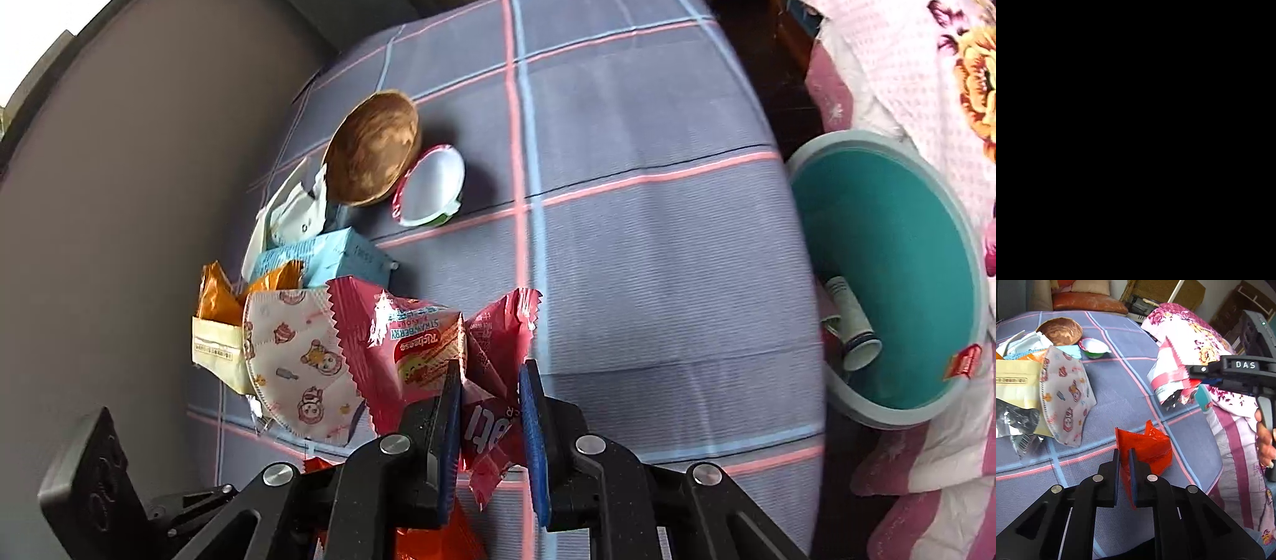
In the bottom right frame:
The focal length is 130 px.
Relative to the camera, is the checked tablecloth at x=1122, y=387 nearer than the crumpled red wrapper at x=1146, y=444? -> no
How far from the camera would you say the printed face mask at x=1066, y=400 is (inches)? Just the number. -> 4.6
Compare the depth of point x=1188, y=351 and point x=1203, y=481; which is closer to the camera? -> point x=1203, y=481
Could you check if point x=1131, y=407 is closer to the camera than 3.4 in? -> no
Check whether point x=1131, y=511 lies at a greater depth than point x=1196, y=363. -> no
